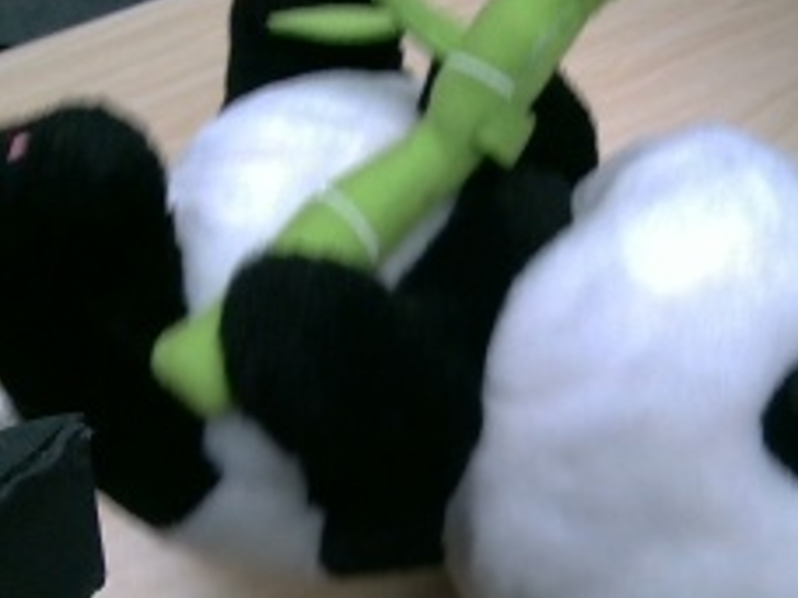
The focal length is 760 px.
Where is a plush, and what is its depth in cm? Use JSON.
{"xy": [554, 410], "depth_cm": 13.4}
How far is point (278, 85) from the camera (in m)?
0.18
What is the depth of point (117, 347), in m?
0.15
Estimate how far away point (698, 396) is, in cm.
12.6
